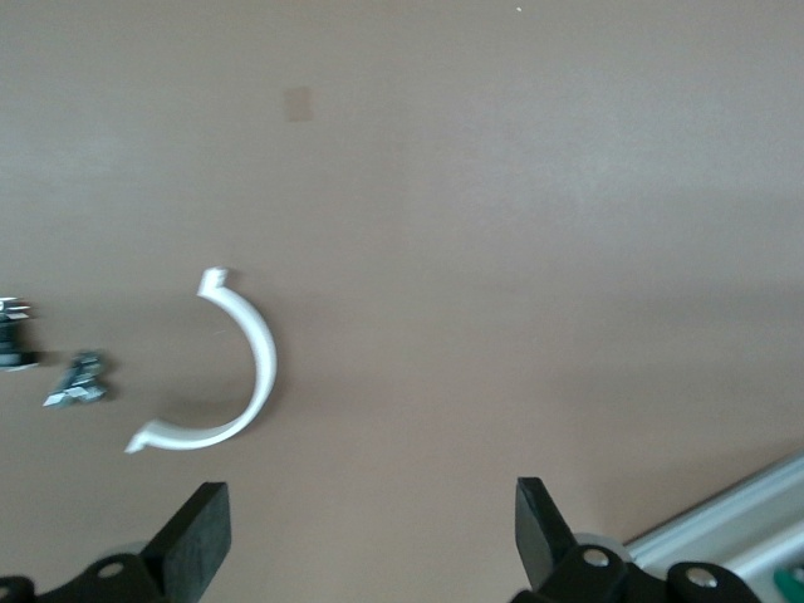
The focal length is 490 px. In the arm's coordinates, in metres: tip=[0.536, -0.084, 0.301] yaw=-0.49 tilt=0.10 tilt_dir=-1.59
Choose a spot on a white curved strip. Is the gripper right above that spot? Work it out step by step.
White curved strip: at (160, 434)
Going straight down, the gripper lands at: (380, 313)
Offset right in the image ≈ -0.218 m
Offset up in the image ≈ -0.112 m
Image right, in the arm's axes = (cos(yaw), sin(yaw)) = (cos(-0.49), sin(-0.49)) = (0.882, -0.471)
Image up, in the arm's axes = (-sin(yaw), cos(yaw)) = (0.471, 0.882)
Move = offset right × image right + offset up × image up = -0.218 × (0.882, -0.471) + (-0.112) × (0.471, 0.882) = (-0.245, 0.004) m
Target = tip + move = (0.536, -0.084) + (-0.245, 0.004) = (0.291, -0.080) m
Distance to move = √((-0.245)² + 0.004²) = 0.245 m
Lined up (within 0.02 m)? 0.245 ≥ 0.02, so no
